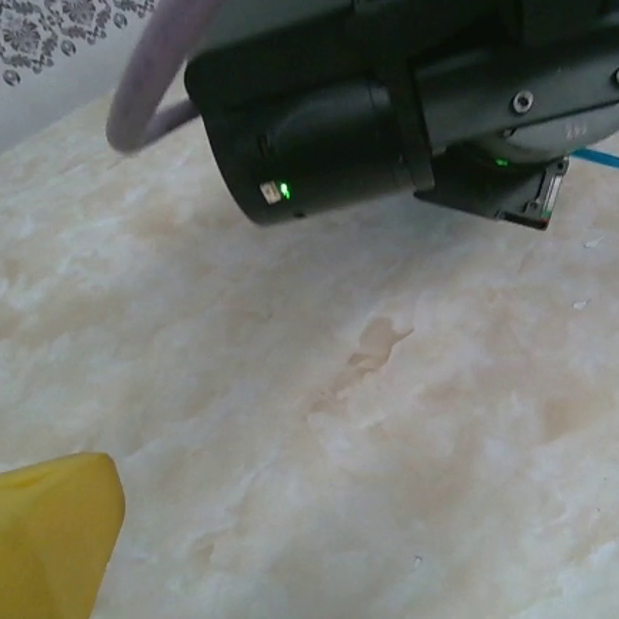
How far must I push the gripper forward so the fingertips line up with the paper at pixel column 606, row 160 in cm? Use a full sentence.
The remaining forward travel before the fingers are even with the paper at pixel column 606, row 160 is 29.4 cm.
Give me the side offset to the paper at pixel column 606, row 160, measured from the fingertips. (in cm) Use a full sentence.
Laterally, the paper at pixel column 606, row 160 lies away from the gripper tips by 13.5 cm right.
